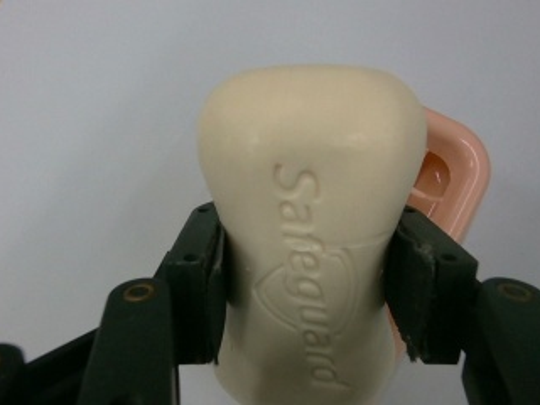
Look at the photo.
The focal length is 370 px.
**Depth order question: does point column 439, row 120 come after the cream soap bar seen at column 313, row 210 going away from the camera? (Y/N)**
Y

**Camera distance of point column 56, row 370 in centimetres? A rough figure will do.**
6

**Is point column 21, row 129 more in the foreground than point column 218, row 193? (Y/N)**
N

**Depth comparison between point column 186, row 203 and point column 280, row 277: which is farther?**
point column 186, row 203

